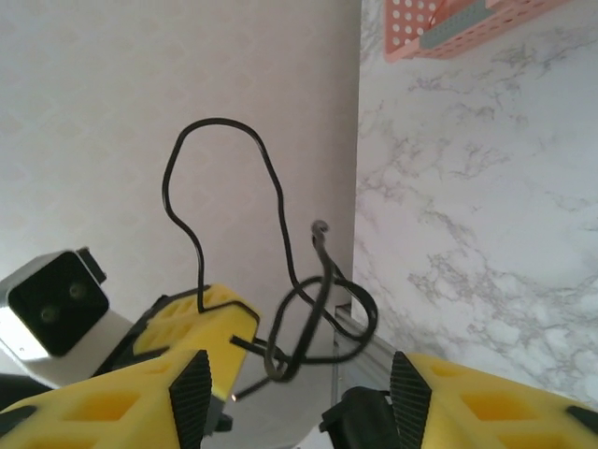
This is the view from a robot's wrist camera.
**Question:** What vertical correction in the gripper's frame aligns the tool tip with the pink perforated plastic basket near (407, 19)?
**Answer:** up 10.3 centimetres

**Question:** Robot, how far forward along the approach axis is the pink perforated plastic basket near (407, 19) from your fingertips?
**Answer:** 40.8 centimetres

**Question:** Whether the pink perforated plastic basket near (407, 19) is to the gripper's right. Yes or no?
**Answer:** yes

